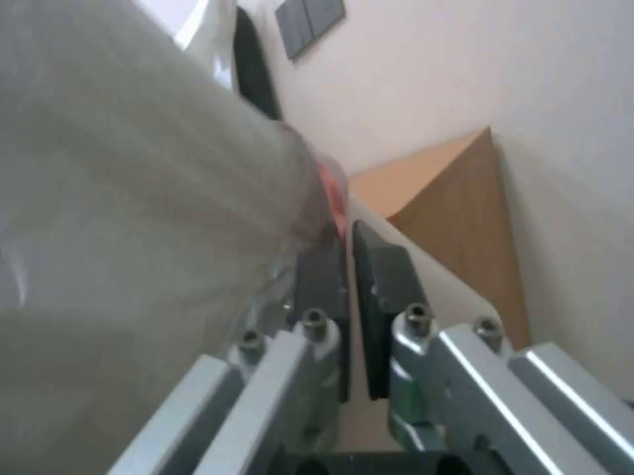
| depth at the spot at pixel x=267, y=91 | 80.0 centimetres |
| range to the spot at pixel x=387, y=90 | 61.2 centimetres |
| camera-to-spot at pixel x=565, y=35 distance | 42.4 centimetres |
| range the spot at pixel x=563, y=39 to the spot at pixel x=368, y=39 | 30.6 centimetres |
| the spot at pixel x=598, y=329 depth | 50.0 centimetres |
| measured depth of the spot at pixel x=503, y=80 | 48.6 centimetres |
